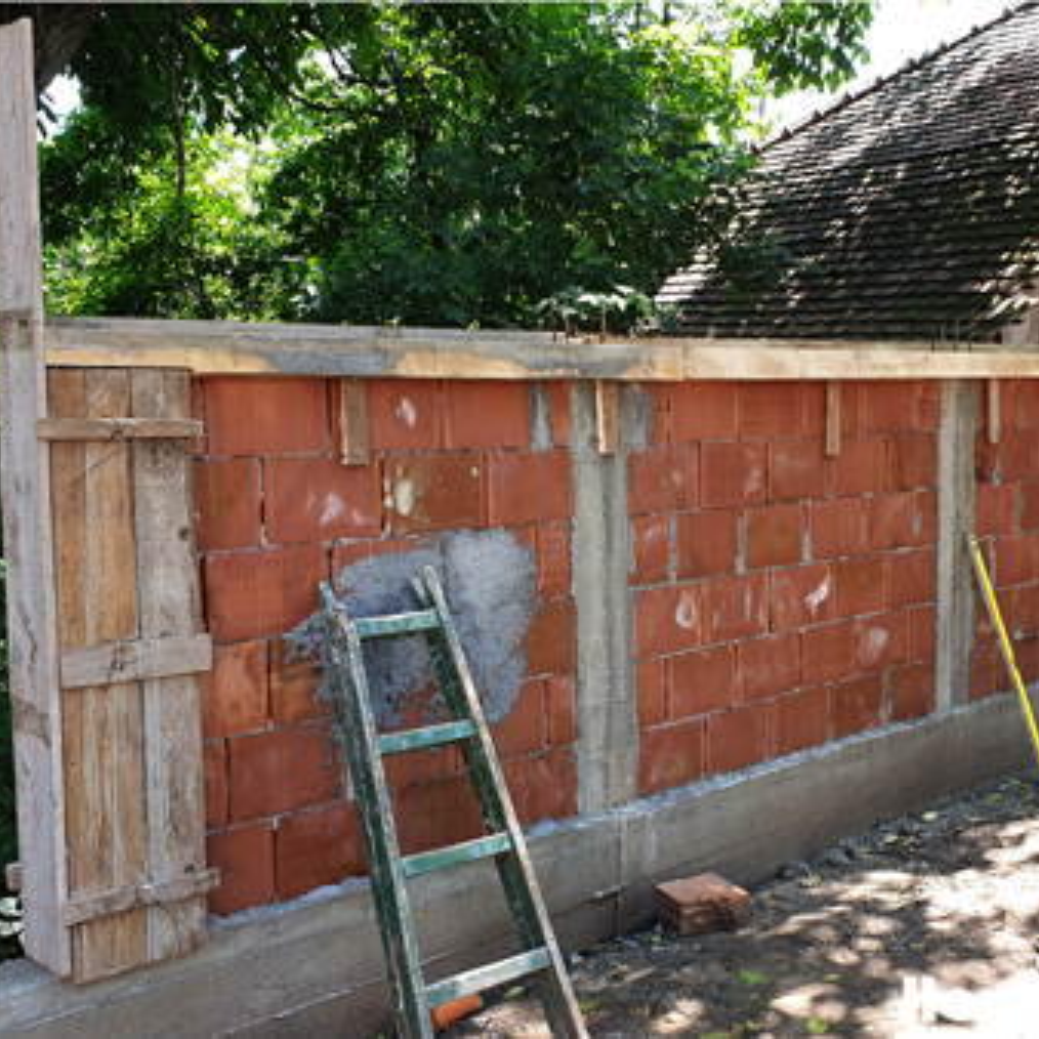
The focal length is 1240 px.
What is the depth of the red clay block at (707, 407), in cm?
512.1
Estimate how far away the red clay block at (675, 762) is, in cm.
510.9
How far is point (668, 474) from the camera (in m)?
5.000
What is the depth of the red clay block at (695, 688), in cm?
519.9
